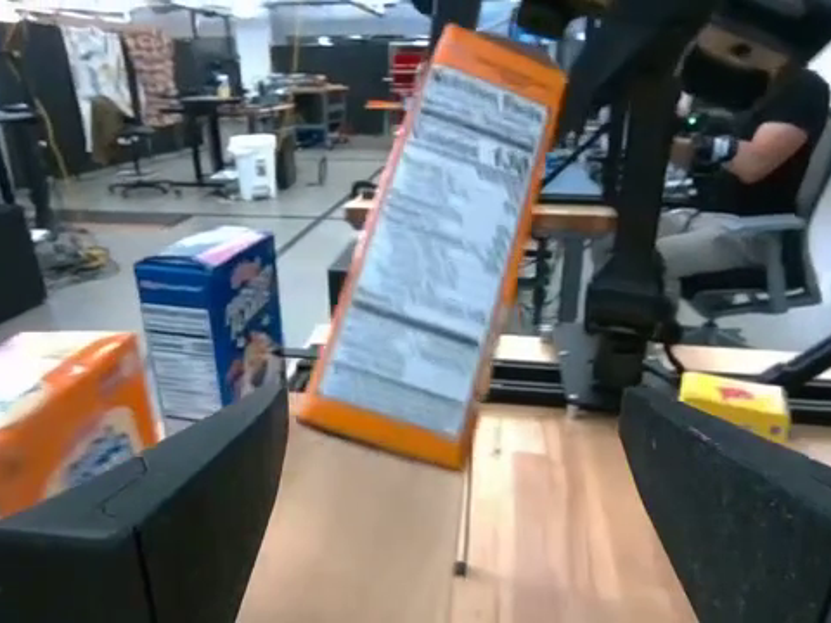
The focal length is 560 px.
For alignment with the yellow box @ (747, 404), is a rightward move of the end effector required?
[A] Yes
[B] No
Answer: A
Say whether the arm needs to shift left or right to align with the orange cereal box @ (404, 362).
[A] right
[B] left
Answer: B
State the lateral offset of the blue cereal box @ (208, 295) with respect to the gripper tips.
[A] left: 10.7 cm
[B] right: 10.7 cm
Answer: A
What depth does the camera see the orange cereal box @ (404, 362) at?
[A] 13.7 cm
[B] 8.7 cm
Answer: A
Depth reading at the blue cereal box @ (208, 295)?
[A] 6.8 cm
[B] 10.7 cm
[C] 17.0 cm
[D] 26.9 cm
Answer: D
Is the gripper going to be short of the yellow box @ (747, 404) even after moving 10 cm in the direction it points?
[A] No
[B] Yes
Answer: B
